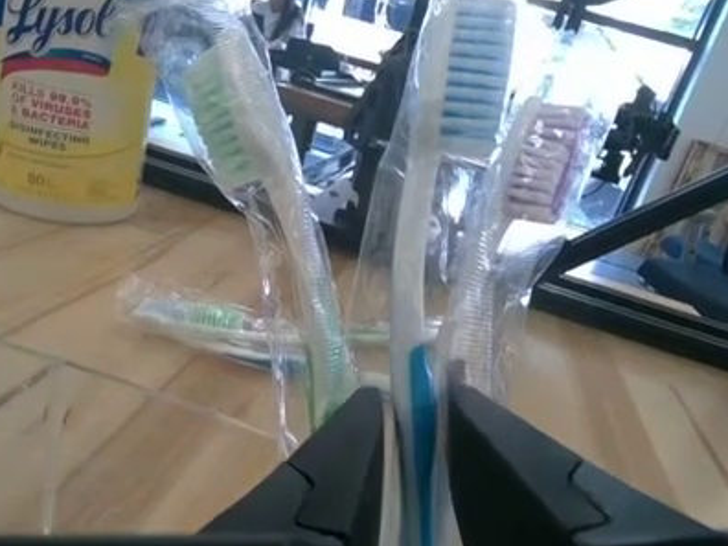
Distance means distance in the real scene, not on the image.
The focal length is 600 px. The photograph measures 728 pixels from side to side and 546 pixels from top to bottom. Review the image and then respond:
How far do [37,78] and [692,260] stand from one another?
2597mm

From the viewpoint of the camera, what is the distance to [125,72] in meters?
0.40

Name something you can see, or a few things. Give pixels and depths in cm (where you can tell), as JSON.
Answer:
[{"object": "pink-bristled toothbrush", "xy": [541, 146]}, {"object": "green toothbrush", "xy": [232, 118], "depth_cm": 11.9}, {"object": "blue toothbrush", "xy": [456, 72]}]

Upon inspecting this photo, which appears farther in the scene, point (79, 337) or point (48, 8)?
point (48, 8)

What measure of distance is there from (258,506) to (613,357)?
44.5 centimetres

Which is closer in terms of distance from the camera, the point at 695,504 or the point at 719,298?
the point at 695,504

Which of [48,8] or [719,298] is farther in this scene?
[719,298]

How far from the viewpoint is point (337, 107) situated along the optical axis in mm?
1773

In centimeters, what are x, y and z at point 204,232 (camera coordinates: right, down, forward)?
(-12.7, -3.2, 47.6)

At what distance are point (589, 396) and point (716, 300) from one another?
1958mm

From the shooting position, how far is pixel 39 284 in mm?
330

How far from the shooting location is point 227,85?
120 mm

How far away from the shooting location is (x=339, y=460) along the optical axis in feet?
0.24

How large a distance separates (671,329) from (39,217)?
19.67 inches

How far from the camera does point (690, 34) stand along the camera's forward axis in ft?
13.37

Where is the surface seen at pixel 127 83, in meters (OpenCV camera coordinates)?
(-0.159, -0.127, 0.403)

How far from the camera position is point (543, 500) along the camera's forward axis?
0.06 metres

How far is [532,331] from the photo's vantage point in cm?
46.5
